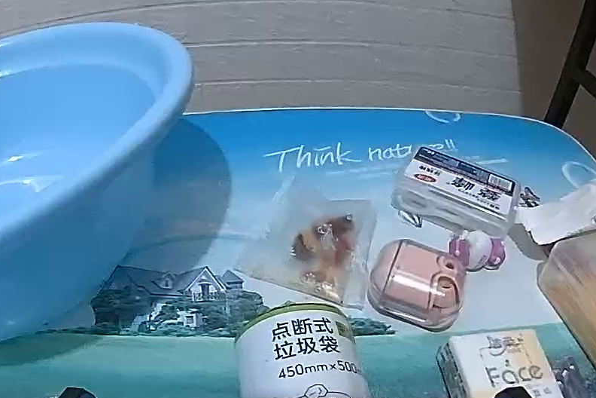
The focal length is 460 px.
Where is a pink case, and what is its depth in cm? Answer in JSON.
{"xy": [412, 286], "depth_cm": 21.5}
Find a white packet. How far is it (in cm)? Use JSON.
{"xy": [582, 206], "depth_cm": 28.4}
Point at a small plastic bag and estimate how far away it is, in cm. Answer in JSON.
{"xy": [314, 246], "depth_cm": 24.8}
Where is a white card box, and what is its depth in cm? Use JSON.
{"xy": [454, 194], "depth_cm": 26.8}
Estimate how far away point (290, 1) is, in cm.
68.3
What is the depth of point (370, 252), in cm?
26.5
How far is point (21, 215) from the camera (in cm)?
13.2
